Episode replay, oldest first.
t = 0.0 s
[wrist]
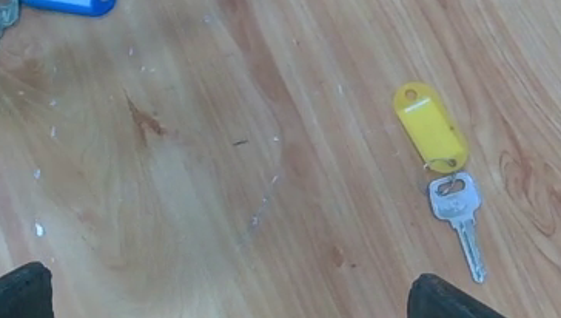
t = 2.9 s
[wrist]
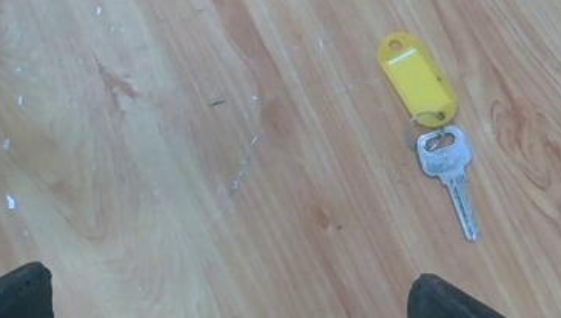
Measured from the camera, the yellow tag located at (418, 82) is 311 millimeters away.
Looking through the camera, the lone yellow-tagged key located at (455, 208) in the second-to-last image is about 321 millimeters away.
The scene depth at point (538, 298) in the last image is 305 millimeters.
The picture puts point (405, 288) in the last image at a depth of 301 millimeters.
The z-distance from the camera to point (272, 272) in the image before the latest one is 310 millimeters.
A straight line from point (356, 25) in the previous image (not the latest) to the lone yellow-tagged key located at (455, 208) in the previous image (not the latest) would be 103 millimeters long.
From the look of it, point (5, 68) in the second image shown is 301 millimeters from the camera.
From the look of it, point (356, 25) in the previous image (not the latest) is 338 millimeters from the camera.
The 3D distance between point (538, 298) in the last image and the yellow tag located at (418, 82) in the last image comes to 114 millimeters.
